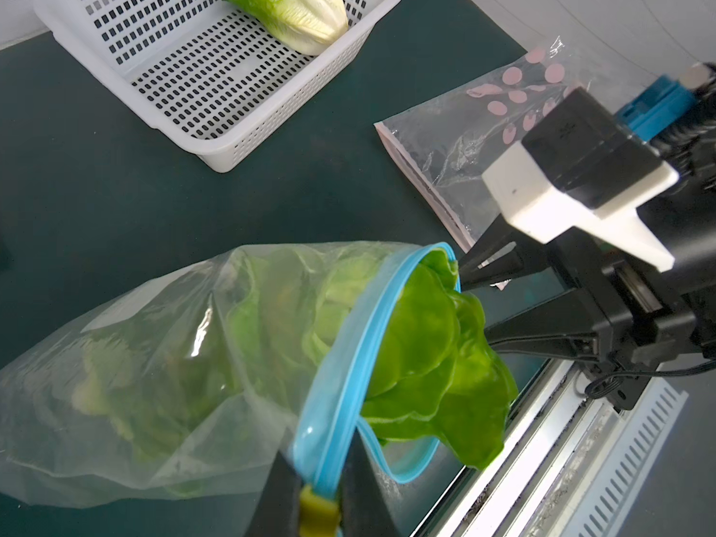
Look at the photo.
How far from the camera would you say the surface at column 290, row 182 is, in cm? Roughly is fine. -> Maybe 40 cm.
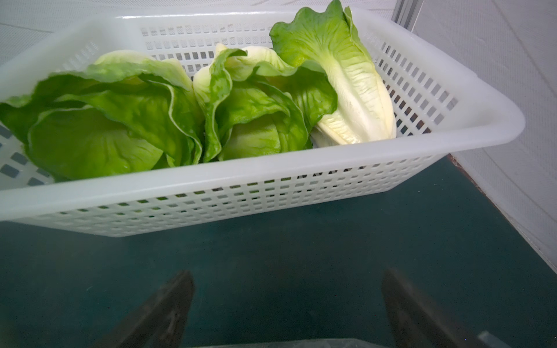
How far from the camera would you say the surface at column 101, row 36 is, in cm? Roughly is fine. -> Maybe 25 cm.
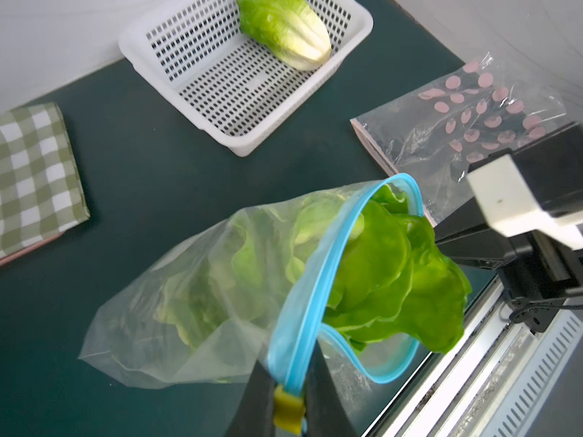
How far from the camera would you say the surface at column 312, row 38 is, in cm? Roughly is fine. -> Maybe 43 cm.
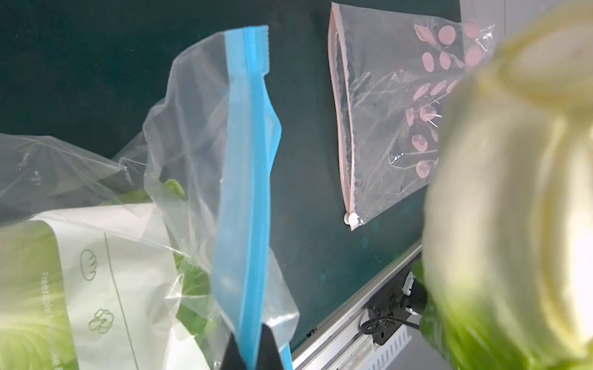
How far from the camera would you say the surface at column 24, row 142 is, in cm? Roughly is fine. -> Maybe 19 cm.
